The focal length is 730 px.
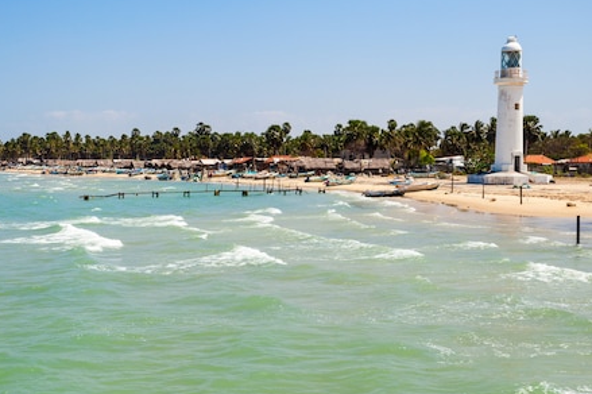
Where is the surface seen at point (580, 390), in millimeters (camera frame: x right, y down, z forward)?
(4882, 3330, 12822)

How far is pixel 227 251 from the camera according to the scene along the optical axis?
3006 centimetres

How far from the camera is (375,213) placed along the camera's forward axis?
50874 mm

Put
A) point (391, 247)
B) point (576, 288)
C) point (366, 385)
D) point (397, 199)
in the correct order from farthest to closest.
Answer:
1. point (397, 199)
2. point (391, 247)
3. point (576, 288)
4. point (366, 385)

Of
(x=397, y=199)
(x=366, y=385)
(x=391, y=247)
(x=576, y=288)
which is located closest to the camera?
(x=366, y=385)

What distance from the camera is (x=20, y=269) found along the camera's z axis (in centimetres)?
2552

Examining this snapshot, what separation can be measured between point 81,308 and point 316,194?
186ft

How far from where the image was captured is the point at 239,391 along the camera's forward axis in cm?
1260

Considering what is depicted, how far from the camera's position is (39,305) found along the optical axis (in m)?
19.4

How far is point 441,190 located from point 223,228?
110 feet

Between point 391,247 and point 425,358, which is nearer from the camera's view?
point 425,358

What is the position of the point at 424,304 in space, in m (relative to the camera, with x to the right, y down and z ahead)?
(3.38, 2.84, 19.57)

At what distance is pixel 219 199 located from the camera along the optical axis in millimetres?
69597

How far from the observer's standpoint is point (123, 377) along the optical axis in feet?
43.8

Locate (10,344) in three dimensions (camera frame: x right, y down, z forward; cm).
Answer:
(-613, 317, 1535)

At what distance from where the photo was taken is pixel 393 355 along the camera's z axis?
14.7 m

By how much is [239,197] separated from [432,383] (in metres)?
59.3

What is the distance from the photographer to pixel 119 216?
162 feet

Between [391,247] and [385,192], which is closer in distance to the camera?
[391,247]

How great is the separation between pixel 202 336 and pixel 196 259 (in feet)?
38.5

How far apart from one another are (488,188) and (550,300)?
1988 inches

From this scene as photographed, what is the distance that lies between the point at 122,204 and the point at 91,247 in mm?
31102
